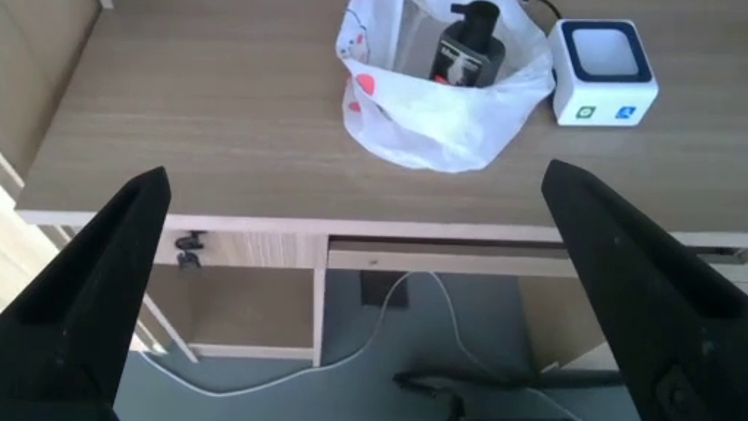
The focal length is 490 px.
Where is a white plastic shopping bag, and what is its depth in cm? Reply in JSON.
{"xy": [427, 90], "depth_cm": 45.0}
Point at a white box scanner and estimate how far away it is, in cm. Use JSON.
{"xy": [600, 68], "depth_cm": 52.0}
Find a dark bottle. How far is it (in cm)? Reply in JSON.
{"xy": [468, 50], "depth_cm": 47.4}
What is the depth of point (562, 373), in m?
1.071
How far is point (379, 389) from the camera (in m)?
1.061
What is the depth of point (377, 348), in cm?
111.0
